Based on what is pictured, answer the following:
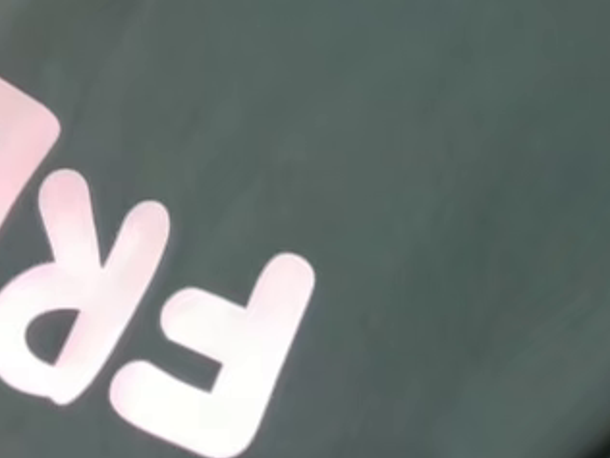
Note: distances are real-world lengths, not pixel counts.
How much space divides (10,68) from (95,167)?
0.115 ft

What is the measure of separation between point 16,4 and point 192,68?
0.05 metres

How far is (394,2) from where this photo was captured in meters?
0.26

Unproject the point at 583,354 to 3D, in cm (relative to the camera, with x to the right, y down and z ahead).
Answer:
(5.5, 2.5, 22.6)

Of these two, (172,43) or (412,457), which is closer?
(412,457)

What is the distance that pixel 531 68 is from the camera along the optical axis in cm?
24.7

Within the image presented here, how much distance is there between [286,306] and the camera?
0.25 meters

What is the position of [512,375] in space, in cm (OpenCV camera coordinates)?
(4.2, 2.9, 23.1)

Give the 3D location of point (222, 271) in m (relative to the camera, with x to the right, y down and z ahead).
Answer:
(-0.018, 0.009, 0.258)

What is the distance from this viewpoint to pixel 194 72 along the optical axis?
0.892ft

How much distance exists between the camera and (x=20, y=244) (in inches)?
10.86

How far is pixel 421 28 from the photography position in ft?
0.84

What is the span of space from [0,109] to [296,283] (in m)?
0.09

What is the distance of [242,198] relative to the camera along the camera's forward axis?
0.26 m

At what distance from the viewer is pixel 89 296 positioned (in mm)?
267

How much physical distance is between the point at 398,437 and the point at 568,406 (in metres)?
0.04

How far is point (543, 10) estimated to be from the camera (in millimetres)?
249

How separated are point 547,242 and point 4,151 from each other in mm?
130

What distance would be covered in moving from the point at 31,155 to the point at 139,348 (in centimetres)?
5.5
